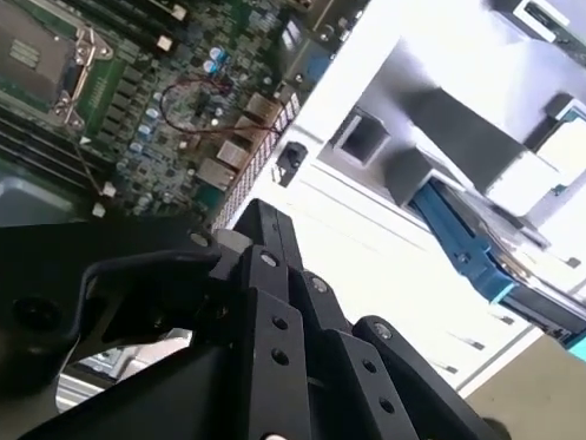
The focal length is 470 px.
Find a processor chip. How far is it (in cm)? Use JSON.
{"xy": [25, 57], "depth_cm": 31.2}
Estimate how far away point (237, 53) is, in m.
0.31
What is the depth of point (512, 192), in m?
0.23
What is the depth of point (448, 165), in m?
0.36
